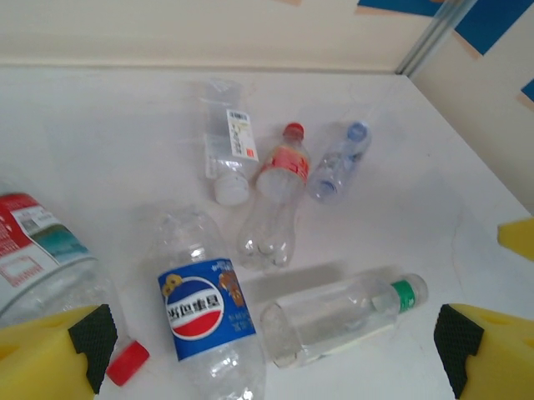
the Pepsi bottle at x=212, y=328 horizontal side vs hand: left
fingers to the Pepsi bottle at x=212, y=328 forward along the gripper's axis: 0.133 m
